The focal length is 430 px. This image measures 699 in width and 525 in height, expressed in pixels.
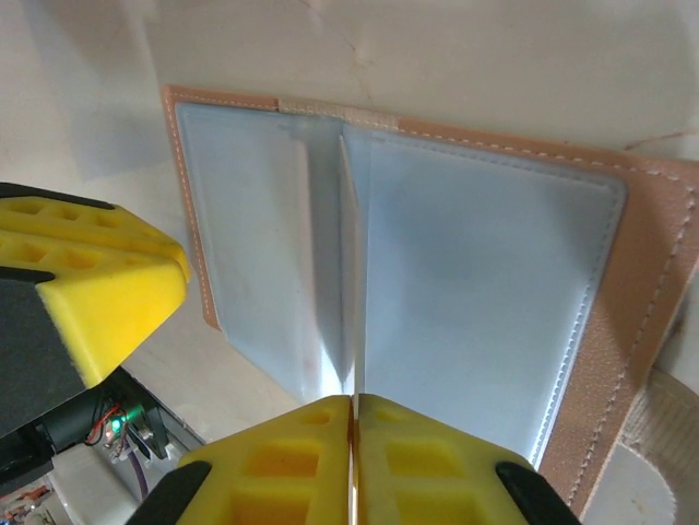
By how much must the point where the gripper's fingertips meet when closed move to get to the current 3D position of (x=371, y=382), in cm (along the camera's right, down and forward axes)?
(0.7, 0.5, 4.6)

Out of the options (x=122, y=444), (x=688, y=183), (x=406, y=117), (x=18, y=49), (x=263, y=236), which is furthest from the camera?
(x=122, y=444)

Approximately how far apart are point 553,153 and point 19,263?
0.438 feet

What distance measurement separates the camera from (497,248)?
0.095 metres

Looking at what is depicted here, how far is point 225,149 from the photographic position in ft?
0.413

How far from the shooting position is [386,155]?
0.105m

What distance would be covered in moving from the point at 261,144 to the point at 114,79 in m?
0.115

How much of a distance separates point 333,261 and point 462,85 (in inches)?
2.24

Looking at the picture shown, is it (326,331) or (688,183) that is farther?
(326,331)

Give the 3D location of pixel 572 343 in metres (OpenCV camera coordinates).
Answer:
(0.048, 0.017, 0.091)

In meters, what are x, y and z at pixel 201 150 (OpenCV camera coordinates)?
(-0.046, -0.036, 0.136)

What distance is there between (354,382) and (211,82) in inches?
4.20

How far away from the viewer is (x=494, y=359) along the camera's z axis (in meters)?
0.106

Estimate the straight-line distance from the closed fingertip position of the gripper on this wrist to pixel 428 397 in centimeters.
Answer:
4.0

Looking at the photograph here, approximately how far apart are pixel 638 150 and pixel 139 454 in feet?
1.668

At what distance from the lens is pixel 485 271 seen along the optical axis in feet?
0.324

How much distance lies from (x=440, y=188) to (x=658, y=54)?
0.148 feet

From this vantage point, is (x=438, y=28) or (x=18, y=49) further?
(x=18, y=49)

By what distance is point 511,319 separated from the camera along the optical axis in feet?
0.325

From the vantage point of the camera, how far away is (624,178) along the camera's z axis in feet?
0.240

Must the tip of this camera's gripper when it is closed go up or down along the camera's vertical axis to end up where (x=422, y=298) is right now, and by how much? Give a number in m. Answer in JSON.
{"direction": "up", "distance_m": 0.024}

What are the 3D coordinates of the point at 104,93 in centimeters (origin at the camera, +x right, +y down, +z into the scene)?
(-11.2, -7.7, 19.5)

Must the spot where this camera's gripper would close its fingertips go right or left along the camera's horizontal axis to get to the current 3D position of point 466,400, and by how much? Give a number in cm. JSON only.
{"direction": "right", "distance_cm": 3.1}

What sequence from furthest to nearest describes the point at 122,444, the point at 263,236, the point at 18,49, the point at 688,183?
the point at 122,444 > the point at 18,49 > the point at 263,236 > the point at 688,183

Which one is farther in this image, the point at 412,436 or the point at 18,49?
the point at 18,49

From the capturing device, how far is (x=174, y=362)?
0.281 meters

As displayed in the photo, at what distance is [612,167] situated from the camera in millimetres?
74
